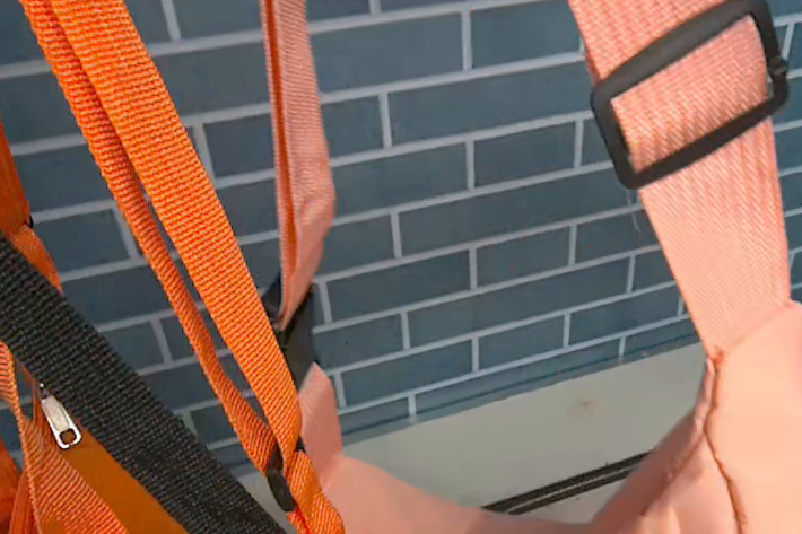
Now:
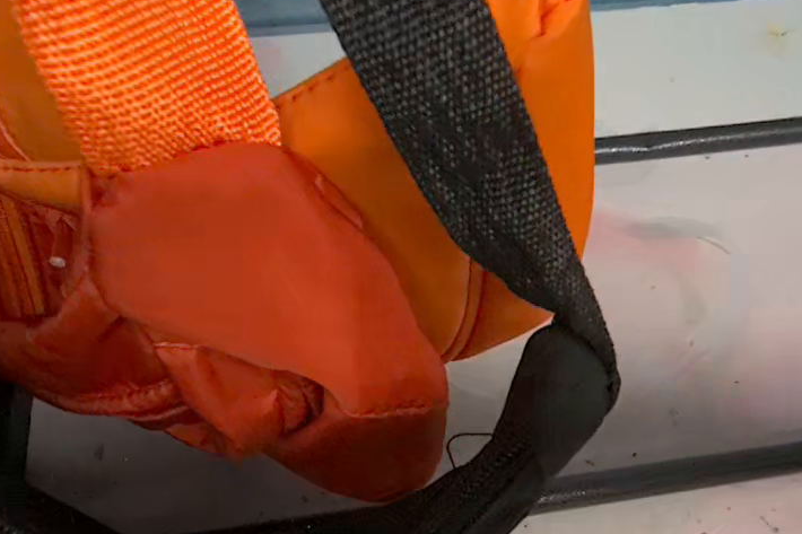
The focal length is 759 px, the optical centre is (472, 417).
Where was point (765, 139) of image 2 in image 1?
[588, 484]
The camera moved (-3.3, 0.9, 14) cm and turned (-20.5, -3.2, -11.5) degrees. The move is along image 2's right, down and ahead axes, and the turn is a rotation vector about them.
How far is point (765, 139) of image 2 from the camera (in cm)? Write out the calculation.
Same point in image 1: (588, 484)
Lens distortion: small, but non-square pixels can throw off triangulation
Depth: about 43.0 cm
